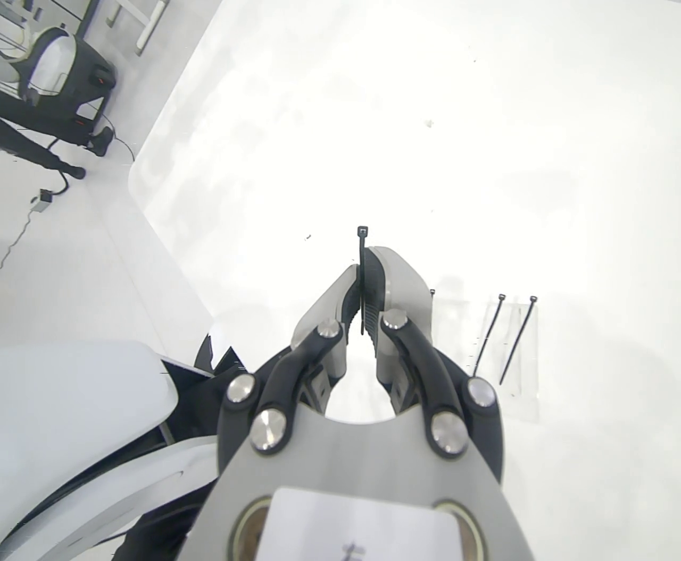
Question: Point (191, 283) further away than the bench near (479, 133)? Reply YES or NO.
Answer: YES

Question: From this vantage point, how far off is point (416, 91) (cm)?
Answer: Around 29.6 centimeters.

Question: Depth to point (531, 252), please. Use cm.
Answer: Approximately 23.3 centimeters.

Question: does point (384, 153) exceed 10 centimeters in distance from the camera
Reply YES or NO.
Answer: YES

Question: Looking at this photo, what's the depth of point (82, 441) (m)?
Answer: It's roughly 0.262 meters from the lens.

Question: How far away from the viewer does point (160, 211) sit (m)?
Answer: It's roughly 0.463 meters from the lens.

